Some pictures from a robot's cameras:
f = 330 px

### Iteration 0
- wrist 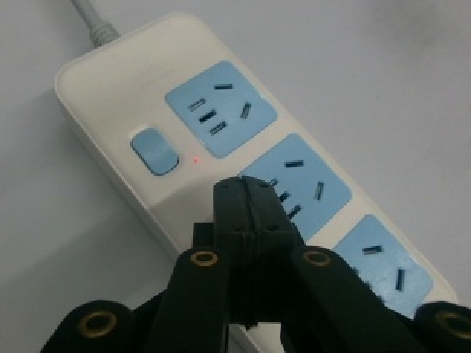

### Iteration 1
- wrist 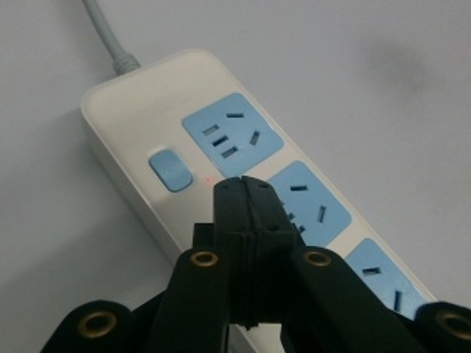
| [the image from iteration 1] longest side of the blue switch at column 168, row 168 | 2 cm. |
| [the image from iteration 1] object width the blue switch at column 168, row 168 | 1 cm. |
